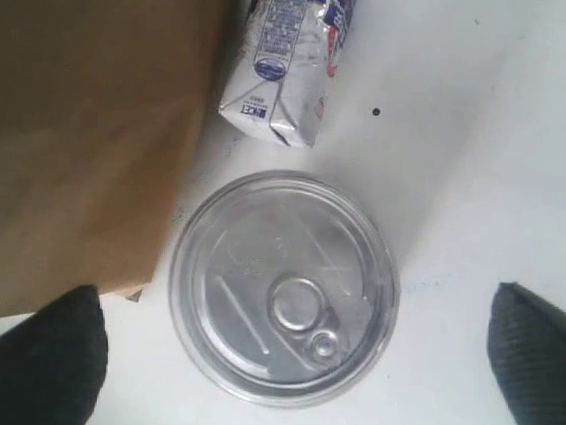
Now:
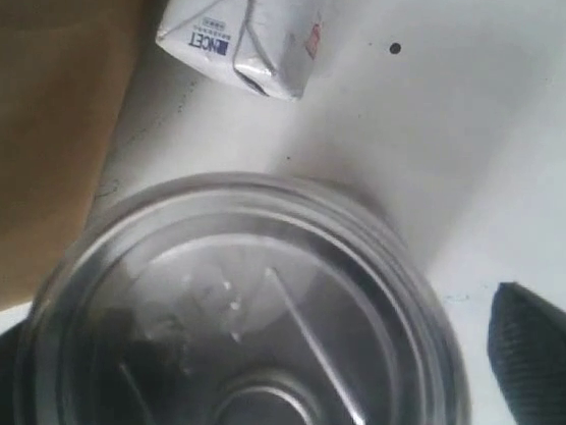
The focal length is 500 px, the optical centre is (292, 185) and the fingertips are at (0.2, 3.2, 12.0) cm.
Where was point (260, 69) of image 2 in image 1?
[287, 126]
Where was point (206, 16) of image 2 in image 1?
[251, 94]
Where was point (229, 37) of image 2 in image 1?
[267, 106]
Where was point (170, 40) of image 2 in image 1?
[228, 110]
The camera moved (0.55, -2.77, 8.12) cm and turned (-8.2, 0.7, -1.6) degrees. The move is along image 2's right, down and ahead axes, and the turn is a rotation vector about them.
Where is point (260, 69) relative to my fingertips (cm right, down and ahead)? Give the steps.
Match in image 1: (287, 126)
Lens distortion: small
With the camera's turn undone = (287, 126) rotated by (8.2, -0.7, 1.6) degrees = (283, 51)
Shift in x = 283 − 260 = 23 px
Pixels from centre = 283 − 292 = -9 px
Depth = (focal length × move right − pixels from centre × move ahead) / shift = (500 × 0.55 − (-9) × 8.12) / 23 = (275 − (-73.08)) / 23 = 348.08 / 23 = 15.1 cm
Right of the camera = (x − centre x) × depth / focal length = (260 − 292) × 15.1 / 500 = -1.0 cm
Down from the camera = (y − centre y) × depth / focal length = (69 − 185) × 15.1 / 500 = -3.5 cm
Offset = (right, down, depth) − fingertips = (-1.0, -3.5, 15.1) − (0.2, 3.2, 12.0) = (-1.2, -6.7, 3.1) cm
Between the fingers? no
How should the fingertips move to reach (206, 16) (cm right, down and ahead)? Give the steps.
Match in image 1: (251, 94)
Lens distortion: small
With the camera's turn undone = (251, 94) rotated by (8.2, -0.7, 1.6) degrees = (247, 16)
Shift in x = 247 − 206 = 41 px
Pixels from centre = 247 − 292 = -45 px
Depth = (focal length × move right − pixels from centre × move ahead) / shift = (500 × 0.55 − (-45) × 8.12) / 41 = (275 − (-365.4)) / 41 = 640.4 / 41 = 15.6 cm
Right of the camera = (x − centre x) × depth / focal length = (206 − 292) × 15.6 / 500 = -2.7 cm
Down from the camera = (y − centre y) × depth / focal length = (16 − 185) × 15.6 / 500 = -5.3 cm
Offset = (right, down, depth) − fingertips = (-2.7, -5.3, 15.6) − (0.2, 3.2, 12.0) = (-2.9, -8.5, 3.6) cm
Between the fingers? no
